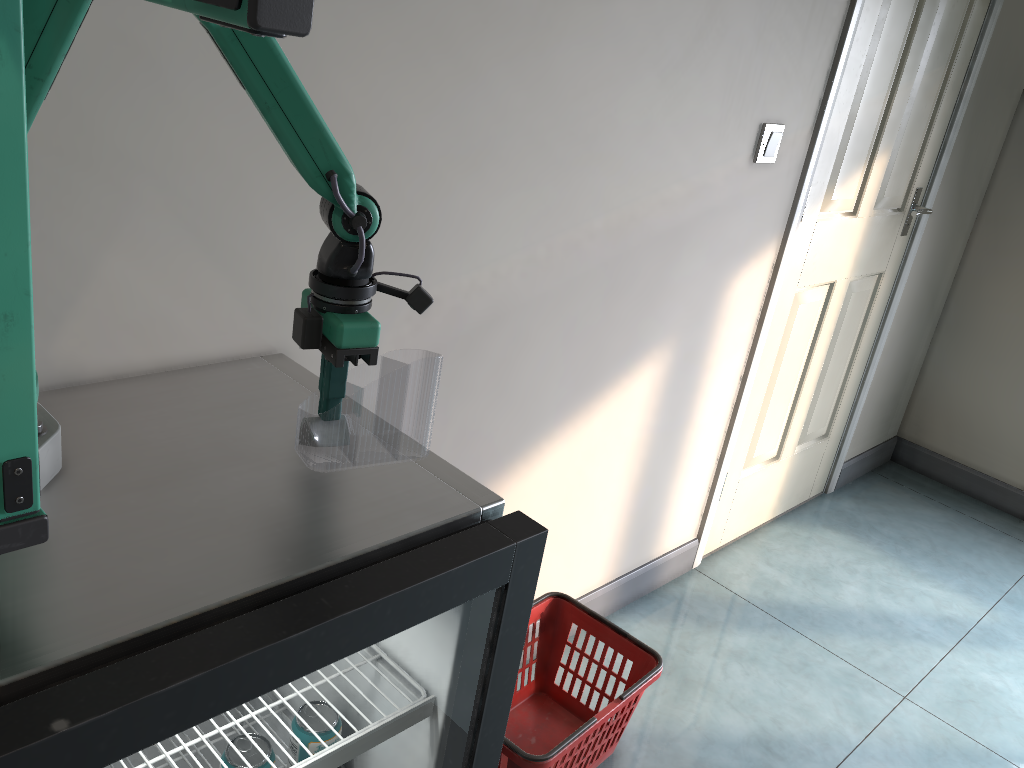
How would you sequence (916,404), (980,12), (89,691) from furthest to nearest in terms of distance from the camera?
(916,404) > (980,12) > (89,691)

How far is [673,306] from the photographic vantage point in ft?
6.553

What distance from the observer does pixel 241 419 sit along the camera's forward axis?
1079mm

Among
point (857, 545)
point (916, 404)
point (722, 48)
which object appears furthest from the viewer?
point (916, 404)

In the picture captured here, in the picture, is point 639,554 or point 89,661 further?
point 639,554

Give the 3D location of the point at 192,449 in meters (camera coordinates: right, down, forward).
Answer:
(-0.348, 0.071, 0.996)

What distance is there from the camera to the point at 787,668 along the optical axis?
225.1cm

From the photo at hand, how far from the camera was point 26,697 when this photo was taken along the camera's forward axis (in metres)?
0.647

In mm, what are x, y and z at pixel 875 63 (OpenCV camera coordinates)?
(892, -787, 2242)

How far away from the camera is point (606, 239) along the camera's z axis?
1730 millimetres

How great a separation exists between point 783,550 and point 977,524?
88.1 cm

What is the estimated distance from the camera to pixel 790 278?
2359 millimetres

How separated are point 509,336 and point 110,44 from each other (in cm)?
83.4

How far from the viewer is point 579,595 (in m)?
2.205

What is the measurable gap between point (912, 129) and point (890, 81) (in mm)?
265

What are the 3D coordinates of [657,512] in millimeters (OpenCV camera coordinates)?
(371, 328, 2331)

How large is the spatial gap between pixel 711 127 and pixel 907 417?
6.916 feet

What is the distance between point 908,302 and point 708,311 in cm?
128.9

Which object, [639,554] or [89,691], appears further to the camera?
[639,554]

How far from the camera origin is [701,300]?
2074mm

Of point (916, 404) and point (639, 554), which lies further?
point (916, 404)

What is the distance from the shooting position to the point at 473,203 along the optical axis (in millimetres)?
1446

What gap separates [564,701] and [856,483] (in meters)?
1.778
